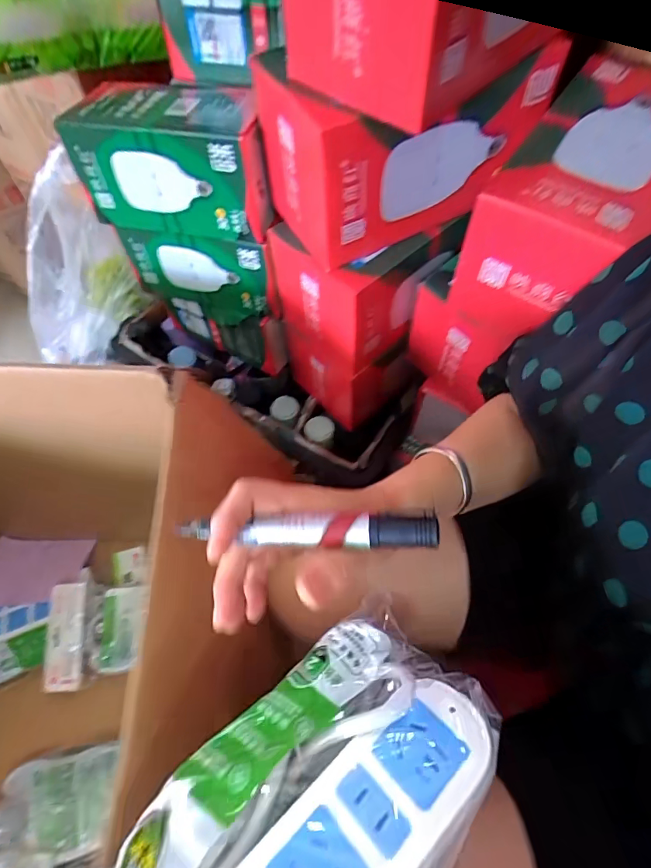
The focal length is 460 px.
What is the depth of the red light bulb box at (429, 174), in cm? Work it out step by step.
Endpoints: (251, 67), (564, 67)
Actual size ≈ 29.0 cm
Size in pixels = 564 - 251 = 313 px
Depth = focal length · actual size / size in pixels = 460 · 29.0 / 313 = 42.6 cm
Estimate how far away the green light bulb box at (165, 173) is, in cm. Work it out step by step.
Endpoints: (62, 144), (263, 144)
Actual size ≈ 21.1 cm
Size in pixels = 263 - 62 = 201 px
Depth = focal length · actual size / size in pixels = 460 · 21.1 / 201 = 48.3 cm
